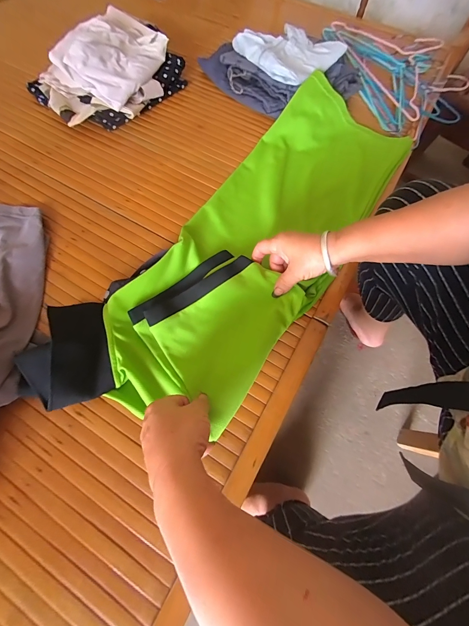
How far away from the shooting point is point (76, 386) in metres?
0.331

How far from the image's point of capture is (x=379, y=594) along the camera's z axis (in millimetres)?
227

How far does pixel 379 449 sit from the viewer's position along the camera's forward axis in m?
0.648

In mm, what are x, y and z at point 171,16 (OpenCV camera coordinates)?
(-175, -822, 717)

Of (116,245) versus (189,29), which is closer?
(116,245)

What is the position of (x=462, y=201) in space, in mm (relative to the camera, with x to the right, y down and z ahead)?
(224, -111, 266)

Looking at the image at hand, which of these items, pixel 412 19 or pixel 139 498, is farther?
pixel 412 19

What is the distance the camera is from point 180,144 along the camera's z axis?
52.7cm

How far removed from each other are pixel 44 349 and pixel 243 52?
27.00 inches

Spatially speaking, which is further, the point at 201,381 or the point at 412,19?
the point at 412,19

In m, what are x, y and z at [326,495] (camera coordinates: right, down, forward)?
(0.187, 0.365, 0.604)

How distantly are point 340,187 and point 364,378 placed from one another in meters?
0.453

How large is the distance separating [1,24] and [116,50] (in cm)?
45.9

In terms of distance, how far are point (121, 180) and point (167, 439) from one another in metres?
0.445

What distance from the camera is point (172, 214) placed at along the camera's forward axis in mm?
465

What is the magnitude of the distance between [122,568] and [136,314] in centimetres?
26.6

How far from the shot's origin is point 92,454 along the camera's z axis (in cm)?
34.4

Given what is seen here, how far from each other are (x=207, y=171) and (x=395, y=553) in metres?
0.563

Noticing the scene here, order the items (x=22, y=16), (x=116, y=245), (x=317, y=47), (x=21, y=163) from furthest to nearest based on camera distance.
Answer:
(x=22, y=16) > (x=317, y=47) > (x=21, y=163) > (x=116, y=245)

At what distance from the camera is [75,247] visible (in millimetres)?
437

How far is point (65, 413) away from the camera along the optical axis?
1.173 feet

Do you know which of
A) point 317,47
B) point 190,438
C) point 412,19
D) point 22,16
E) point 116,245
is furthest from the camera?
point 412,19

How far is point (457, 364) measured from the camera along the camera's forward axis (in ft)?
1.236
